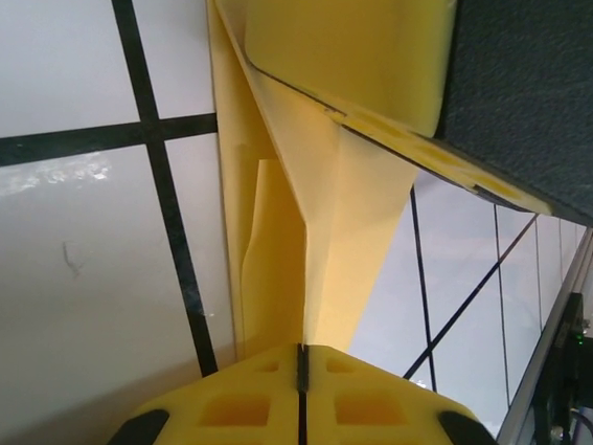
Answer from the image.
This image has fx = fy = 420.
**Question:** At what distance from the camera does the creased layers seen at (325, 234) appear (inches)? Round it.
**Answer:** Its depth is about 4 in.

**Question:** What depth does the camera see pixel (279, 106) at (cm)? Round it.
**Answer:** About 9 cm from the camera.

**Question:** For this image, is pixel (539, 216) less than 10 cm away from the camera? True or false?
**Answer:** false

